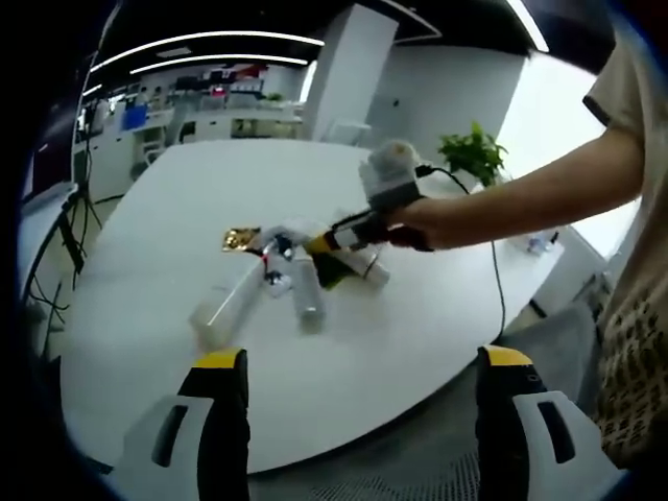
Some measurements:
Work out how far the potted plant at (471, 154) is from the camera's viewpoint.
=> about 86.6 cm
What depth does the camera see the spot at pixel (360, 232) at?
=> about 27.1 cm
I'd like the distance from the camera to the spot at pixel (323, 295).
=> about 29.3 cm
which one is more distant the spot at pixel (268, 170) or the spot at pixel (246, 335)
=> the spot at pixel (268, 170)
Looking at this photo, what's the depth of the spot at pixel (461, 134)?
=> about 211.1 cm
